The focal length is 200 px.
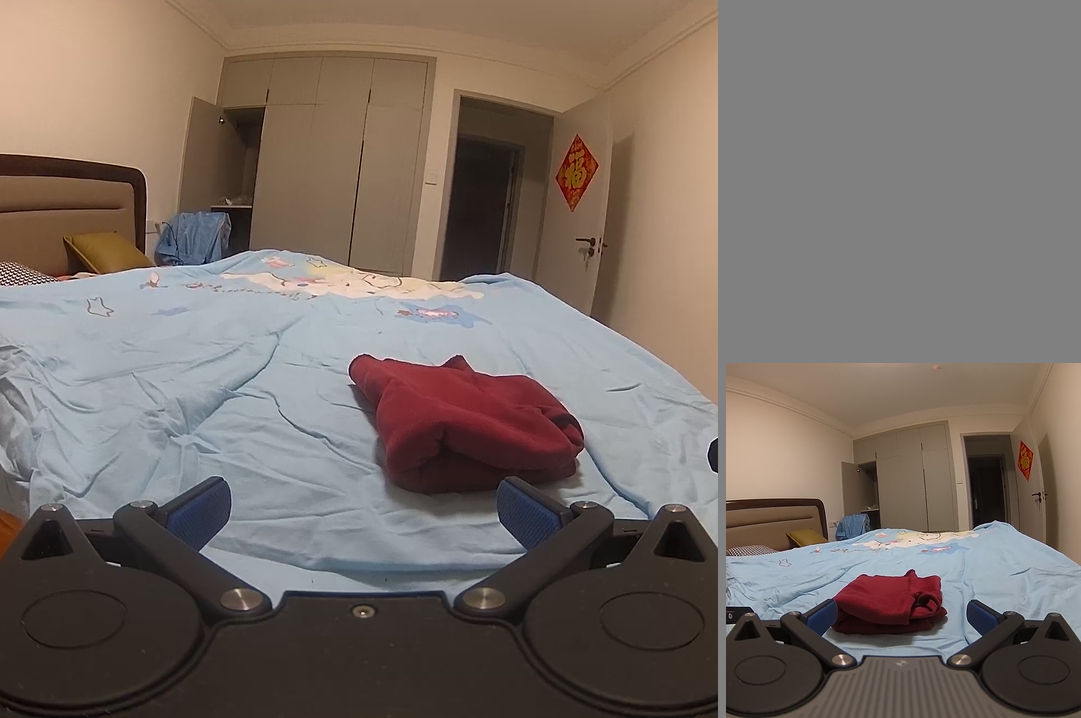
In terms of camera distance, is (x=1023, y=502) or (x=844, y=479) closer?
(x=1023, y=502)

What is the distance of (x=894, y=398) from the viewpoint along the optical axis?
255.8 centimetres

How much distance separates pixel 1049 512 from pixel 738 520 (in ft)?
12.278

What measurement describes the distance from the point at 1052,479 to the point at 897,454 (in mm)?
2490

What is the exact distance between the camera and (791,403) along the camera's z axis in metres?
1.972

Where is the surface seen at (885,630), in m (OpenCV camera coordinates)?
(-0.032, 0.163, 0.343)

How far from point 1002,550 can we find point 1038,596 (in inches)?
18.87

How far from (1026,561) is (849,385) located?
112.22 inches

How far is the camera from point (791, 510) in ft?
6.656

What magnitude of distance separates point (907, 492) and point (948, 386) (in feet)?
6.055

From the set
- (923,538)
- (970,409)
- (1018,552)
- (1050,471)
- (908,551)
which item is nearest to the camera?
(1018,552)

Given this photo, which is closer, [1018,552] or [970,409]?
[1018,552]

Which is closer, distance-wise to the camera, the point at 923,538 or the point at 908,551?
the point at 908,551

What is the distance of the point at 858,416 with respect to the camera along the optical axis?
9.831ft

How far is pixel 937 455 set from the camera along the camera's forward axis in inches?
119.66

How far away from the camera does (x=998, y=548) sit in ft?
2.981

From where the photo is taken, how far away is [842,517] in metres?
3.227

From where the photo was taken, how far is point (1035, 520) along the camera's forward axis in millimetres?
2169

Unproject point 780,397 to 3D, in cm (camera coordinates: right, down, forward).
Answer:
(-159.1, -188.3, 176.1)

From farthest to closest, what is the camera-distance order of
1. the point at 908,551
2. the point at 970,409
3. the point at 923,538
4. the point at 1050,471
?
the point at 970,409 > the point at 1050,471 > the point at 923,538 > the point at 908,551

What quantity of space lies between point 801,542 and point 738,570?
4.488ft

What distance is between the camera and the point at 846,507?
331.9 cm

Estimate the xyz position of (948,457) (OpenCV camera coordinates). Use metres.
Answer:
(0.719, -1.317, 2.987)
